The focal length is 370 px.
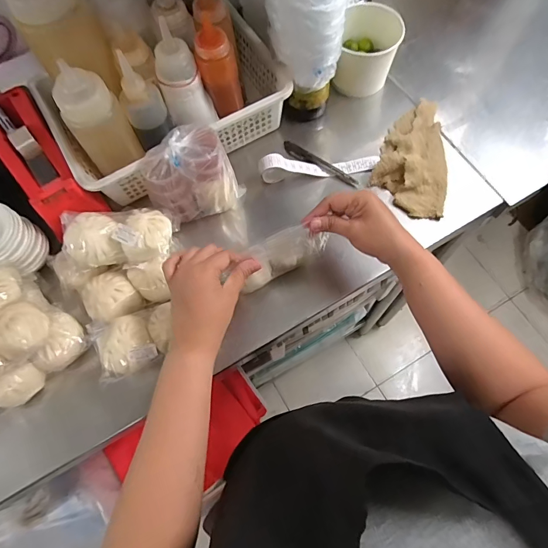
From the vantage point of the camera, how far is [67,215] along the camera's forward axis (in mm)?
474

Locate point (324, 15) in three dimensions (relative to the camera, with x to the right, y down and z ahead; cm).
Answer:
(5.9, -29.6, 44.8)

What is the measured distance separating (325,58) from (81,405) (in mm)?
622

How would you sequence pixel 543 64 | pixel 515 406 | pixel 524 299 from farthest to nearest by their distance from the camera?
pixel 524 299, pixel 543 64, pixel 515 406

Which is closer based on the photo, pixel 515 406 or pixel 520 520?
pixel 520 520

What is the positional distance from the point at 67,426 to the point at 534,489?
61.1 centimetres

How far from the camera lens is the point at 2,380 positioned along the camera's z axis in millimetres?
422

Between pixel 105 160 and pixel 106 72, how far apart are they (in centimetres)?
10.0

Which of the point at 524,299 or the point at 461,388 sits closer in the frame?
the point at 461,388

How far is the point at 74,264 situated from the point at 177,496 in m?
0.293

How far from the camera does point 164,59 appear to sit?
464mm

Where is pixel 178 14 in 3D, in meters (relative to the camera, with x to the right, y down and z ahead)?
(-0.112, -0.305, 0.467)

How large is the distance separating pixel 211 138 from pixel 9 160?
26.5cm

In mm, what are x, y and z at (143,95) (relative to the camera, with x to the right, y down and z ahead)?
(-154, -211, 466)

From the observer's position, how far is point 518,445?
235mm

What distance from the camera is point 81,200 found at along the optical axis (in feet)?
1.583

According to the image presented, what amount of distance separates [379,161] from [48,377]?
526 millimetres

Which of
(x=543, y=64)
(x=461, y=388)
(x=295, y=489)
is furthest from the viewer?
(x=543, y=64)

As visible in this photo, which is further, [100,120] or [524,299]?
[524,299]

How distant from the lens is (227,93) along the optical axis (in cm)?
52.1

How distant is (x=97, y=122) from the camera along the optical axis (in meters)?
0.447

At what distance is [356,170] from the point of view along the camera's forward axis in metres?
0.561

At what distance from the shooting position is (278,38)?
0.477 metres
